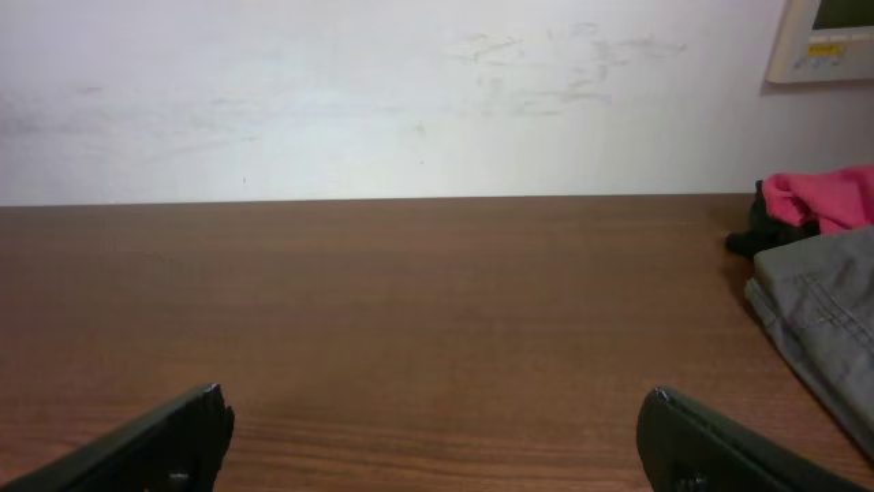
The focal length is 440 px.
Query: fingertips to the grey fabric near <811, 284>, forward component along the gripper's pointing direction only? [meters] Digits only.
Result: 0.230
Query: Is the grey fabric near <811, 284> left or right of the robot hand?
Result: right
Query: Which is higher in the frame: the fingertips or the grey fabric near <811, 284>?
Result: the grey fabric near <811, 284>
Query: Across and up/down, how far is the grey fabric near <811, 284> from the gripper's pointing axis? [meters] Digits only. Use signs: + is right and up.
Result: (0.295, -0.100)
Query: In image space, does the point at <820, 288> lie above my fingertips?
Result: yes
